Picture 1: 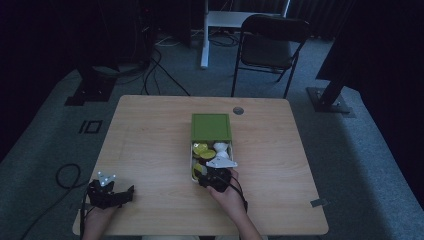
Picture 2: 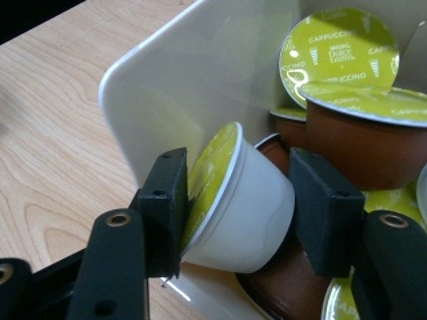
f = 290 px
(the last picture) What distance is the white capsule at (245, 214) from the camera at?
0.079 metres

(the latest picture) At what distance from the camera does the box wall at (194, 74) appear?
0.105 metres

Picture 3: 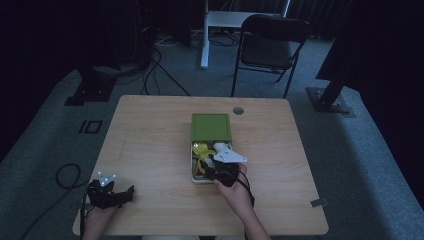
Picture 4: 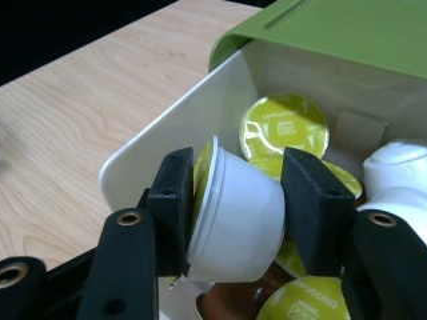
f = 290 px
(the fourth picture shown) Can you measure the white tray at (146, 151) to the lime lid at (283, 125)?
0.092 metres

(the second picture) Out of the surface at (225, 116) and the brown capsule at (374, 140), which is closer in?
the brown capsule at (374, 140)

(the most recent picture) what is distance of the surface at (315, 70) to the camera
0.166 metres

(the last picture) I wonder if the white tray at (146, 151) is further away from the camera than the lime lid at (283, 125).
no

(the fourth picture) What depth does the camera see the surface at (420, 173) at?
0.135 metres

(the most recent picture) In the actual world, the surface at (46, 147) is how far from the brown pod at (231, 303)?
0.254 metres

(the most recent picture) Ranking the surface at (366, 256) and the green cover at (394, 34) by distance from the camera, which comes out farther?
the green cover at (394, 34)

